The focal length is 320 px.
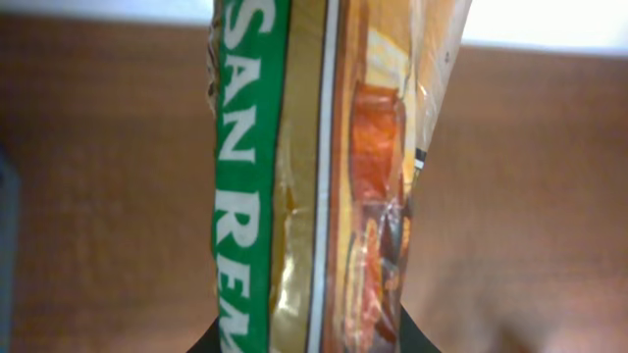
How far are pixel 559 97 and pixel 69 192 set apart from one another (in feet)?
2.634

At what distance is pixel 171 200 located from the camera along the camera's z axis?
0.409 meters

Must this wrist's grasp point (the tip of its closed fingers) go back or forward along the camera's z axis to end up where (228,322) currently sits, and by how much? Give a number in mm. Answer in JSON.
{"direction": "back", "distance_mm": 30}

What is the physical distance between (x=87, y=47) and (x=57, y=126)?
12.2cm

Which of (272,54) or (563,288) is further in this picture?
(563,288)

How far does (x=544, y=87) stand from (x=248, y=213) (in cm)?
70.4

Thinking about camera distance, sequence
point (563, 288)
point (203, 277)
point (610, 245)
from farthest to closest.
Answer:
point (610, 245) > point (563, 288) > point (203, 277)

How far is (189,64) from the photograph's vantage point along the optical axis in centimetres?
46.5

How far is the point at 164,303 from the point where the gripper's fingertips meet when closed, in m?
0.351

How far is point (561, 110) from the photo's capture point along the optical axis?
22.79 inches

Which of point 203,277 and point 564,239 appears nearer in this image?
point 203,277

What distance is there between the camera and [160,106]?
0.440m

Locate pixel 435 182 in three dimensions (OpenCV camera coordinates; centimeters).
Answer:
(18.4, 0.8, 48.8)

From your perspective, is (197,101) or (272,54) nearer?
(272,54)

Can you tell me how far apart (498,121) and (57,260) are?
2.200ft

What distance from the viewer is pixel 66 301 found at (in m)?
0.357

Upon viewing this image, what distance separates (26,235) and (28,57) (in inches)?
9.50

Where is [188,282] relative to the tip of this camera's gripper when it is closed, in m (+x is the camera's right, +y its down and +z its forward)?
(-0.153, 0.095, 0.291)

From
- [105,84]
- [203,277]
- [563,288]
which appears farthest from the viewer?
[563,288]

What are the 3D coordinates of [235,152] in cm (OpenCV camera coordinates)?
(-1.6, -0.5, 6.5)

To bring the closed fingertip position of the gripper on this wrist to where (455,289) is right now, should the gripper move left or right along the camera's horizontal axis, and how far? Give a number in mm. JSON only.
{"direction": "right", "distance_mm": 200}

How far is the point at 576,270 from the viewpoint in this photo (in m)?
0.492

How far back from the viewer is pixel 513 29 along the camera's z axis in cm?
54.4

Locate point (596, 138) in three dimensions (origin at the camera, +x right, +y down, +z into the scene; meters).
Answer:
(0.515, -0.071, 0.576)

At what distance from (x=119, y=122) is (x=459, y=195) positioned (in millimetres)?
501

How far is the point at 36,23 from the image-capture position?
438 millimetres

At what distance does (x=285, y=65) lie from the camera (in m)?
0.062
